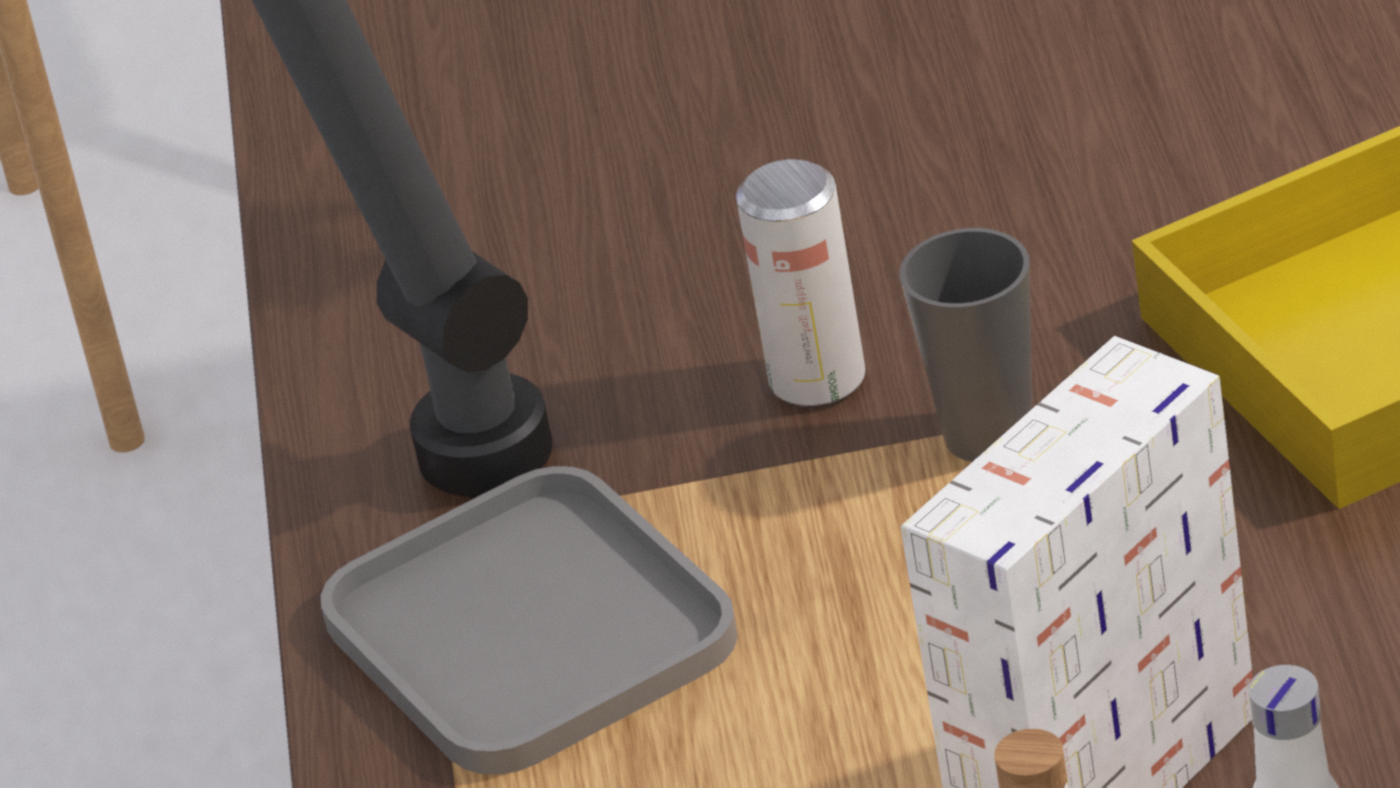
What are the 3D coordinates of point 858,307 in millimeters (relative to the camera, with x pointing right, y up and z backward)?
(88, 48, -2939)

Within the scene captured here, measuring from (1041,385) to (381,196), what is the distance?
0.385 m

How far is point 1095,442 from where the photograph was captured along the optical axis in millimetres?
2467

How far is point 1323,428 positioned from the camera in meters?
2.718

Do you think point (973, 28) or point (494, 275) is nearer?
point (494, 275)

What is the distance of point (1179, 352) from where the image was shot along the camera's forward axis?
9.387ft

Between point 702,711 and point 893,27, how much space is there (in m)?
0.610

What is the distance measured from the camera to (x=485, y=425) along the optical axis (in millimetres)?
2841

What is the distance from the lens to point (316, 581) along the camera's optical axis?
2.818 m

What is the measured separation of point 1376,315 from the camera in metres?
2.859

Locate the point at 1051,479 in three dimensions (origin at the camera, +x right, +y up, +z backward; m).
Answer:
(0.163, -0.040, -2.451)

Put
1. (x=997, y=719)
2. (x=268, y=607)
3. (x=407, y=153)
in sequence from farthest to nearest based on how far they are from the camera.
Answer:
(x=268, y=607) > (x=407, y=153) > (x=997, y=719)

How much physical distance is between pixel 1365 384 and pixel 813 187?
31.2cm

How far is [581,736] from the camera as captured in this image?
2.684 meters

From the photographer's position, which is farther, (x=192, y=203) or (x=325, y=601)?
(x=192, y=203)

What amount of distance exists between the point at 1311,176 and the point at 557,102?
49.3cm

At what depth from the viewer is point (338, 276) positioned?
3.035 metres
